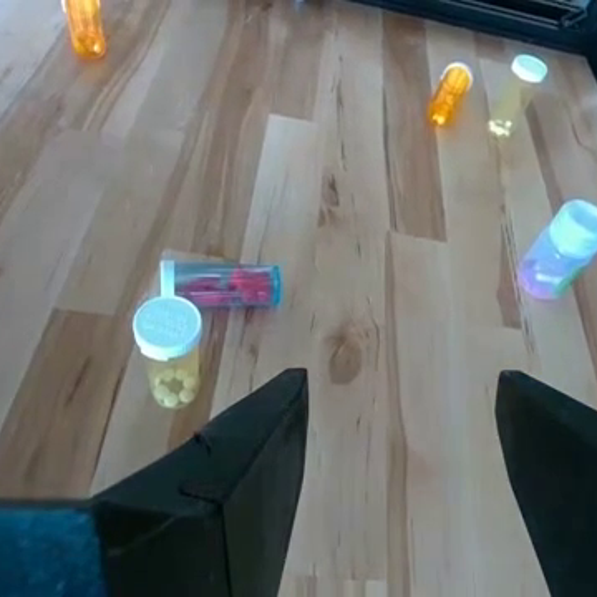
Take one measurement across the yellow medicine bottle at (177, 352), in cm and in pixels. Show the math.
Physical size ~ 2.2 cm
Edges: (141, 352), (198, 352)
Apparent size = 198 - 141 = 57 px
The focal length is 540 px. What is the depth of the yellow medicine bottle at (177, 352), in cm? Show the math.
Distance from the camera = focal length * physical size / apparent size = 540 * 2.2 / 57 = 20.8 cm
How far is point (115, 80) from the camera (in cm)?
39.0
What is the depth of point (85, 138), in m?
0.350
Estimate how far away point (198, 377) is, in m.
0.261
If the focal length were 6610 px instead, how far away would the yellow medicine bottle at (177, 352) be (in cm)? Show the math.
Distance from the camera = focal length * physical size / apparent size = 6610 * 2.2 / 57 = 255.1 cm
